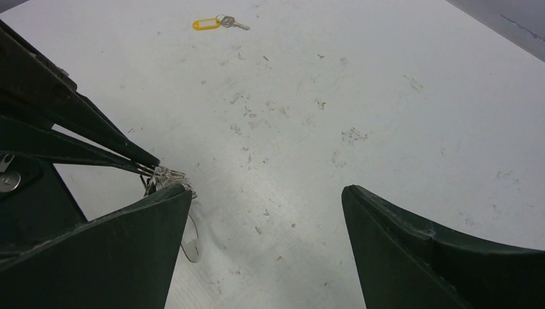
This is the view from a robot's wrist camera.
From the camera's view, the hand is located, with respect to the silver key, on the right.
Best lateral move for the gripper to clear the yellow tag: right.
